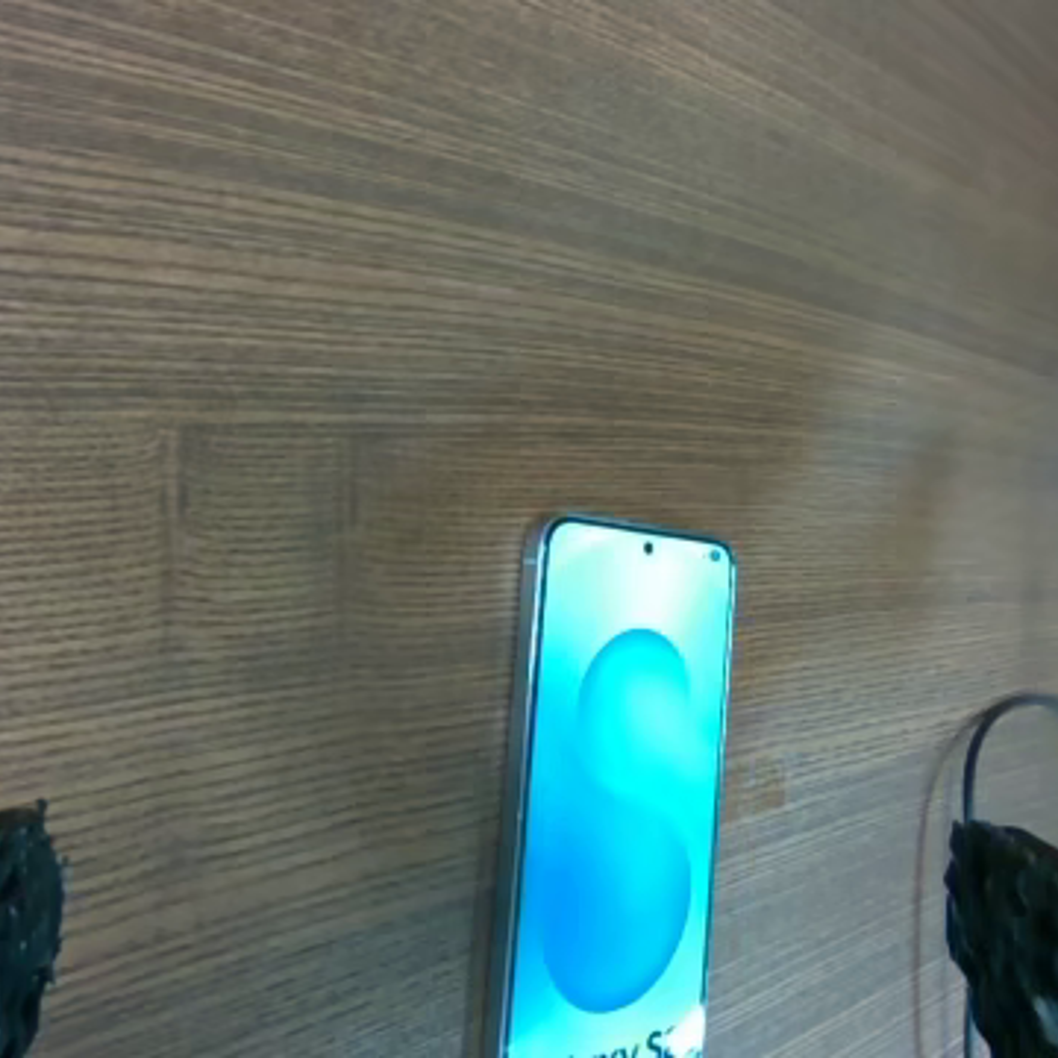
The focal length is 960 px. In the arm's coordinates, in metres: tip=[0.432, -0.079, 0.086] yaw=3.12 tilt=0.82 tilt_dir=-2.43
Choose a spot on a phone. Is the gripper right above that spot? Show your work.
Phone: at (627, 601)
Going straight down, the gripper lands at: (171, 735)
Gap right in the picture ≈ 0.109 m
Gap up in the picture ≈ 0.024 m
Picture right, in the arm's axes = (cos(yaw), sin(yaw)) = (cos(3.12), sin(3.12)) = (-1.000, 0.022)
Picture up, in the arm's axes = (-sin(yaw), cos(yaw)) = (-0.022, -1.000)
Move = gap right · picture right + gap up · picture up = 0.109 · (-1.000, 0.022) + 0.024 · (-0.022, -1.000) = (-0.110, -0.022) m
Target = tip + move = (0.432, -0.079) + (-0.110, -0.022) = (0.322, -0.101) m
Length of the move = √((-0.110)² + (-0.022)²) = 0.112 m
Lined up (within 0.02 m)? 0.112 ≥ 0.02, so no
